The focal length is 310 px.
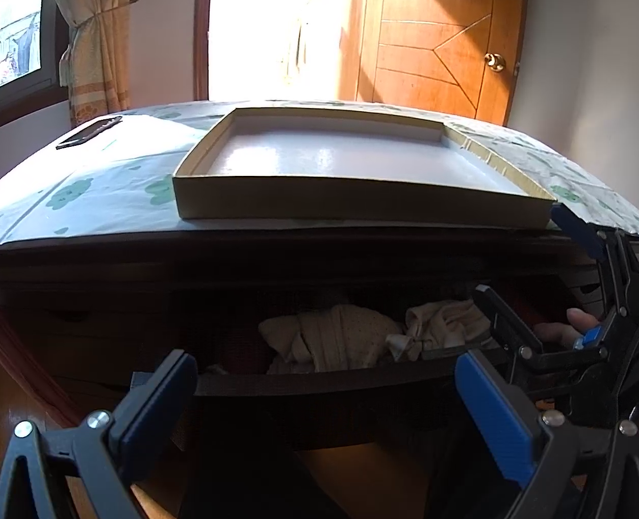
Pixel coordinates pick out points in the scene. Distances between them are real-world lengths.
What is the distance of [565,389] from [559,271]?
6.94 inches

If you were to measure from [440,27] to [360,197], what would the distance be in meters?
1.044

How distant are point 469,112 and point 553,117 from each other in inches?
11.09

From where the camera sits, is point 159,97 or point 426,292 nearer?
point 426,292

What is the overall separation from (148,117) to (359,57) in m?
1.088

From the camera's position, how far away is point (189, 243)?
0.160 m

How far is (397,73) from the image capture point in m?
1.016

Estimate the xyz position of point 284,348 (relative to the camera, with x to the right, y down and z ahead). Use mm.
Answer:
(-20, 51, 174)

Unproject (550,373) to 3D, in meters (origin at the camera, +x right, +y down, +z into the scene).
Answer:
(0.093, 0.046, 0.094)

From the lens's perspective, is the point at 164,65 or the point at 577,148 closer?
the point at 577,148

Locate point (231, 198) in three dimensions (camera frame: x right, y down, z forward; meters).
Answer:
(-0.047, -0.032, 0.160)

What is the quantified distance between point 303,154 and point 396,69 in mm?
1034

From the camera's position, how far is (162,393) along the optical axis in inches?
2.78

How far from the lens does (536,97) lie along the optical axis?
68.2 centimetres

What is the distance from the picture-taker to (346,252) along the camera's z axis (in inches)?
6.82

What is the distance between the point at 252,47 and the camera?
2.098 meters

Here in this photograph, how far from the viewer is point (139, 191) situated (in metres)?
0.188

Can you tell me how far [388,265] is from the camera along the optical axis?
0.597 feet

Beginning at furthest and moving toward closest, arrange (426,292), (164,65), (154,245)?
(164,65)
(426,292)
(154,245)

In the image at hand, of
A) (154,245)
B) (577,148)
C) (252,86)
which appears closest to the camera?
(154,245)

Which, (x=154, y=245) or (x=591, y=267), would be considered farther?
(x=591, y=267)

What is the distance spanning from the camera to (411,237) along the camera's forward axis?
172 mm

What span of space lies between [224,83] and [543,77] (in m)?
2.266
